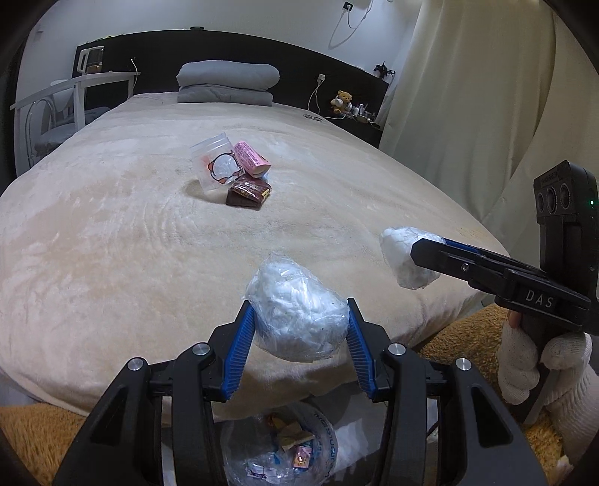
depth of the pink packet @ (252, 159) - 12.8 in
the beige bed @ (111, 242) observed depth - 8.1 in
the spot at (216, 287) distance from viewpoint - 8.8 in
the folded grey duvet @ (225, 82) depth - 44.9 in
camera depth of the brown wrapper @ (247, 192) - 12.2 in
depth of the spot at (220, 314) - 8.0 in
z offset the spot at (251, 440) from the spot at (317, 247) - 4.3 in
dist the pink packet @ (252, 159) to the brown wrapper @ (247, 192) - 2.3 in
